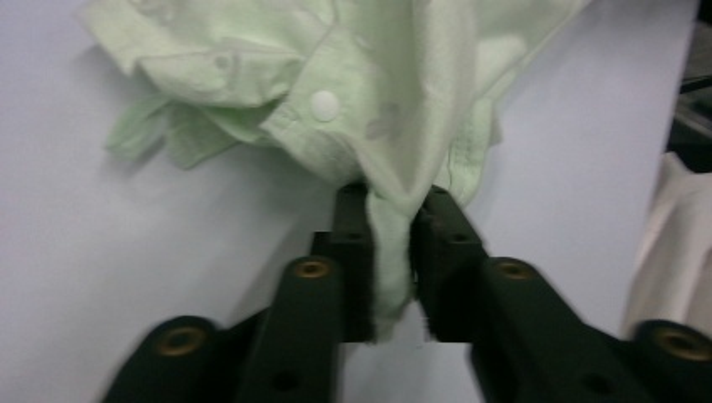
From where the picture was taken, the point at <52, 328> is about 4 in away.
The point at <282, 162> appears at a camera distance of 6 in.
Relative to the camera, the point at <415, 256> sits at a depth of 4 in.
